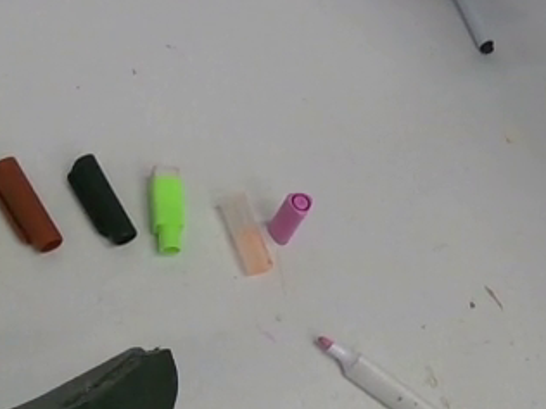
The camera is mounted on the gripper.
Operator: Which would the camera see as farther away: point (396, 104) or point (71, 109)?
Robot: point (396, 104)
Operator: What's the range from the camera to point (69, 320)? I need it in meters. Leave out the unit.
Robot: 0.282
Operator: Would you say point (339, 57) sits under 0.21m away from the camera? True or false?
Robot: false
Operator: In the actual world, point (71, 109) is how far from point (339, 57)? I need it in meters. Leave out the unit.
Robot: 0.159
